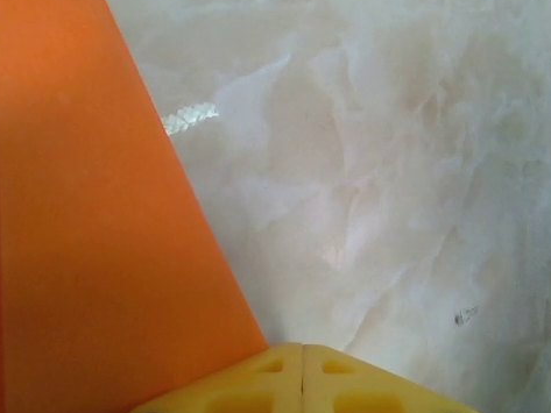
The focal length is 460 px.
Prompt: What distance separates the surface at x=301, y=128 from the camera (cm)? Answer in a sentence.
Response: It's roughly 9.7 cm from the lens.

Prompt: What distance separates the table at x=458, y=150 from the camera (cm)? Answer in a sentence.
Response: It's roughly 13.9 cm from the lens.

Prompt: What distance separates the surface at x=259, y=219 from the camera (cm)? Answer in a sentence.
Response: It's roughly 9.1 cm from the lens.

